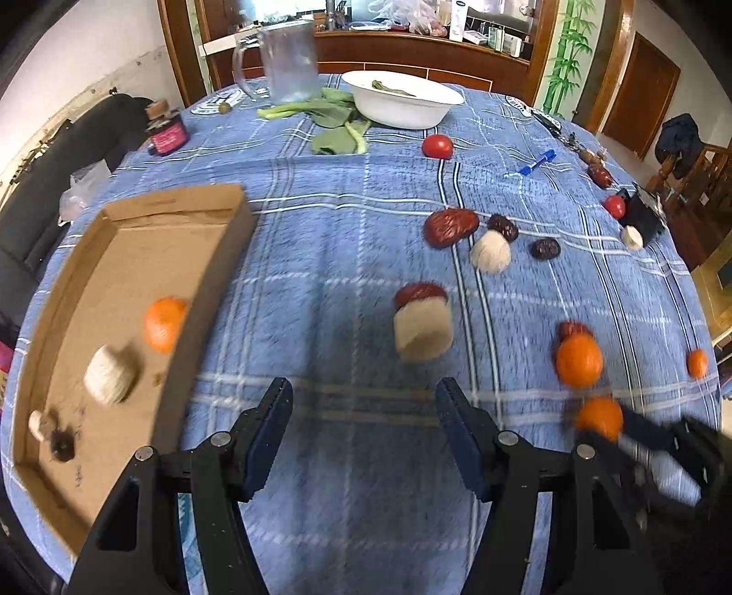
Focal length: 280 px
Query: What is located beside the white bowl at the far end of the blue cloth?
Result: Green leafy vegetables are located next to the white bowl.
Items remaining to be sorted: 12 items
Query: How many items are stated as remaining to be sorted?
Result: There are 12 items remaining to be sorted.
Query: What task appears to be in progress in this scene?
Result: Sorting food items into a container
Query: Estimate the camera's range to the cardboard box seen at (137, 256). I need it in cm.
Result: 19.8
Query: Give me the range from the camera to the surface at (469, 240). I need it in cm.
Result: 20.4
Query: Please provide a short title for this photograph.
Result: Robot gripper above assorted produce
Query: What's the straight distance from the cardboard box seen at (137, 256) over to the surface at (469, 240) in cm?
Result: 29.7
